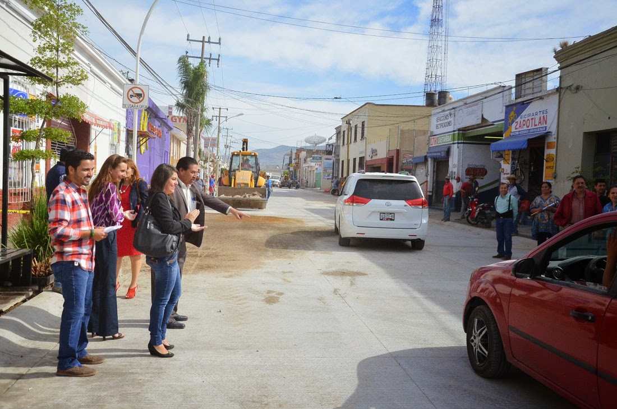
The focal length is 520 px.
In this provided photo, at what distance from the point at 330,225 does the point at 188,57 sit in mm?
24438

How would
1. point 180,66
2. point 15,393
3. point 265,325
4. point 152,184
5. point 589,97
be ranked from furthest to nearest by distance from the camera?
1. point 180,66
2. point 589,97
3. point 265,325
4. point 152,184
5. point 15,393

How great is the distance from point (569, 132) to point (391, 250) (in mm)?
8585

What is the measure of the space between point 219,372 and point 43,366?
4.86ft

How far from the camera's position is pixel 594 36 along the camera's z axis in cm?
1503

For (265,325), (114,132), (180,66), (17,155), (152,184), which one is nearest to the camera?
(152,184)

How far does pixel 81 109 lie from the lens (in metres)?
9.02

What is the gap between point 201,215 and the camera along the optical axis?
550 centimetres

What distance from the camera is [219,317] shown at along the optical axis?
19.8 feet

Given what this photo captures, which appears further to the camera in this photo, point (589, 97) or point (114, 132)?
point (114, 132)

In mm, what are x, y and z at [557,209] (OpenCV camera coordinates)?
(4360, 88, 9172)

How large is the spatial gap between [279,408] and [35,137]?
22.3ft

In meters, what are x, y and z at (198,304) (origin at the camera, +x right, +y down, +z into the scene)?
(-1.38, 1.26, 6.56)

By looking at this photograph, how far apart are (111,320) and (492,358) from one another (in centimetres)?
341

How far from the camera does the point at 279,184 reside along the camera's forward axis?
79.9m

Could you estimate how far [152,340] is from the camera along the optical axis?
15.3ft

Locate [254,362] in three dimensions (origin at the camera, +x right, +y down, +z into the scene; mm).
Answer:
(-478, 1391, 4617)

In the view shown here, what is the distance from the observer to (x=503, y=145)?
19.8 metres

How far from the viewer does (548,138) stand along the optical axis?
17625 mm

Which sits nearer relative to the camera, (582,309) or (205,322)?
(582,309)

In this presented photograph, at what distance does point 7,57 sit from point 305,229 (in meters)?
10.7

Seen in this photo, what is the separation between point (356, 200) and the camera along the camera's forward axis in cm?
1152
